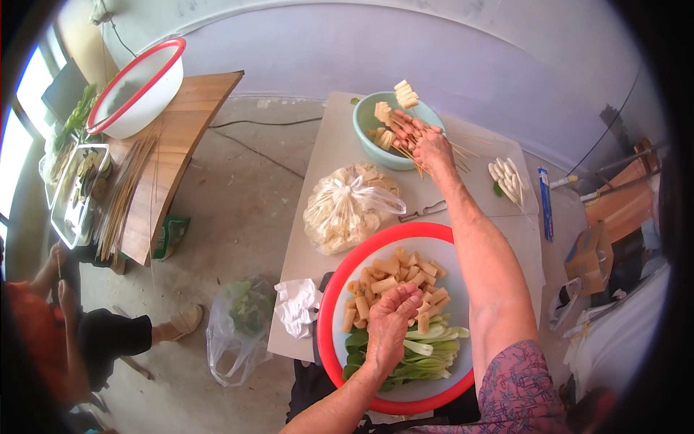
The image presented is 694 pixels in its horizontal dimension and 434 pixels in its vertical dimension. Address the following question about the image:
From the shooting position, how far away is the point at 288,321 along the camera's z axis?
1.382ft

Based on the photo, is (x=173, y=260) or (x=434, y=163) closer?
(x=434, y=163)

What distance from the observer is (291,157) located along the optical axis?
0.923 m

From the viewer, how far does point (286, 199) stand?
33.28 inches

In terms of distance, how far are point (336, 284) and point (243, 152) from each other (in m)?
0.812

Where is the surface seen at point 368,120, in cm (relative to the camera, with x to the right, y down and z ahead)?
(8.5, -24.2, 57.9)

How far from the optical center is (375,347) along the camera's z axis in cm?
24.0

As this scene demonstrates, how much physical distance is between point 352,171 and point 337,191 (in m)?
0.072

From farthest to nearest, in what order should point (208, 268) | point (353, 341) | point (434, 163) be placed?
point (208, 268) → point (353, 341) → point (434, 163)

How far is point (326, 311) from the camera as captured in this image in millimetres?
336

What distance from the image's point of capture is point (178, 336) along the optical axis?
0.569 m

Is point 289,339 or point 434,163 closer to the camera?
point 434,163

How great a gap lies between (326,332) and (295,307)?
0.120 meters

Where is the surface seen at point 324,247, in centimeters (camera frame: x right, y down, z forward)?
(-2.7, 8.3, 46.4)

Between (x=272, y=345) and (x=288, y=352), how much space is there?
3.7 centimetres

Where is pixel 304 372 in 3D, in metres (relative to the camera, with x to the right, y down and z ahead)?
(-0.066, 0.331, 0.356)

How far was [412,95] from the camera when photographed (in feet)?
1.432

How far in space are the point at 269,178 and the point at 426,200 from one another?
0.626 meters

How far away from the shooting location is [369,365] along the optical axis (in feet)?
0.751

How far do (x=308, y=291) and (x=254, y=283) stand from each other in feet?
1.067

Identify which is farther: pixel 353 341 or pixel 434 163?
pixel 353 341

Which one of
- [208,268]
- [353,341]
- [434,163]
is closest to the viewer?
[434,163]

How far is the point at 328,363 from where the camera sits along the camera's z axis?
11.57 inches
